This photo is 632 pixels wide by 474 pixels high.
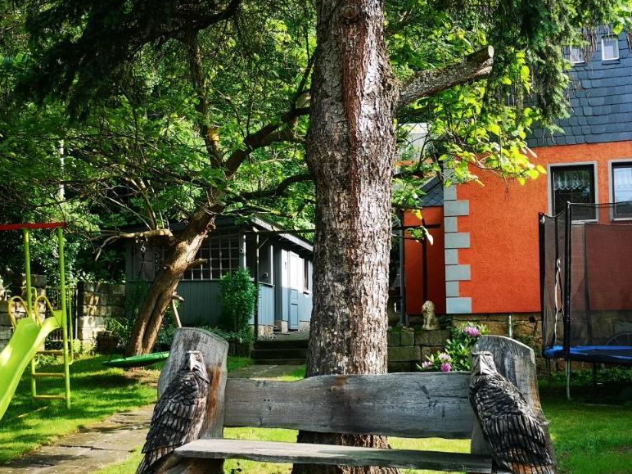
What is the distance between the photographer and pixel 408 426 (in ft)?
13.9

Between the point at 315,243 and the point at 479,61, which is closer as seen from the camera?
the point at 315,243

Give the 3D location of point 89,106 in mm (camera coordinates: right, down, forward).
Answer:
(-2034, -1169, 6326)

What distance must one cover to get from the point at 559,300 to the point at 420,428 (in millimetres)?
5918

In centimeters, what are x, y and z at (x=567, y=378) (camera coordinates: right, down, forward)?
(348, 196, 924)

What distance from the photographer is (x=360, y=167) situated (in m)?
4.58

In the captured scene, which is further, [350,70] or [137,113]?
[137,113]

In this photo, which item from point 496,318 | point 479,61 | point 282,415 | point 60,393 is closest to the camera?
point 282,415

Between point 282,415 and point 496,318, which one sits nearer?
point 282,415

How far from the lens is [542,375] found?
10994 mm

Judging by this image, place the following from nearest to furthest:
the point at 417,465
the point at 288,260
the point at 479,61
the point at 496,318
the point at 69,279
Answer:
the point at 417,465
the point at 479,61
the point at 496,318
the point at 69,279
the point at 288,260

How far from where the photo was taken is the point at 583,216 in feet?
30.6

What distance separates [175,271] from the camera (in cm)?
1145

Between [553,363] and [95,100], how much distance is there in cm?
857

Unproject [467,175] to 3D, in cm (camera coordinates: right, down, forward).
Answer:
(238, -96, 1080)

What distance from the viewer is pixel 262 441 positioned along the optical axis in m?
4.50

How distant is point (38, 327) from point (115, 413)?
146cm

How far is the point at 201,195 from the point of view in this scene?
11.5 metres

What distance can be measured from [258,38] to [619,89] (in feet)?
23.5

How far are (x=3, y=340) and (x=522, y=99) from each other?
1059 centimetres

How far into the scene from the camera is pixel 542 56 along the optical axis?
682 centimetres

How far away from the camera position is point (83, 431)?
7.60m

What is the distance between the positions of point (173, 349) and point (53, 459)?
2.45 meters
